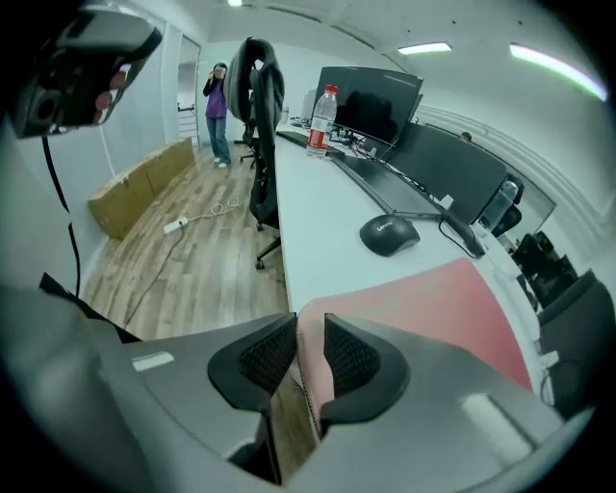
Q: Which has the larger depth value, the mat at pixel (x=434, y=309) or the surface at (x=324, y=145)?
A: surface at (x=324, y=145)
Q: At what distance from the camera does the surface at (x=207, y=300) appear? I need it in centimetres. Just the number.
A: 72
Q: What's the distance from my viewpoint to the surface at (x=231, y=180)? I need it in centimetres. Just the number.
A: 167
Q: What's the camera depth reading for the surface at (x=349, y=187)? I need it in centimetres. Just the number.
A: 32
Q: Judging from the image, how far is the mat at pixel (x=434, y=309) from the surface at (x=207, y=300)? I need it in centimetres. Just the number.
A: 99
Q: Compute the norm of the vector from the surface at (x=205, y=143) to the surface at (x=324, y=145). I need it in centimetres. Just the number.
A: 385
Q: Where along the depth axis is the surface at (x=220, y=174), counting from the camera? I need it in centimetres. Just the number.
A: 175
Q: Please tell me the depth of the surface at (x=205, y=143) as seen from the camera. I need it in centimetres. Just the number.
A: 255
